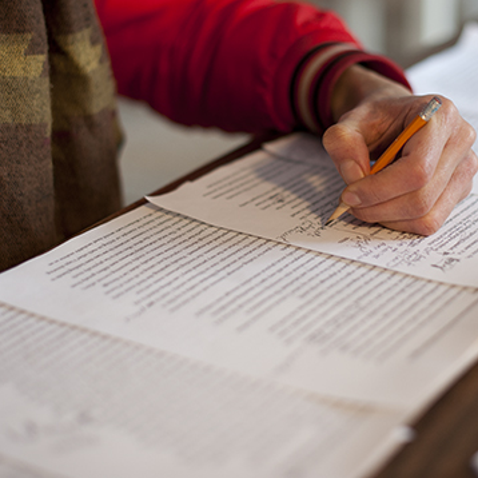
Relative to the camera, the orange pencil sits at a depth of twenty-six inches.
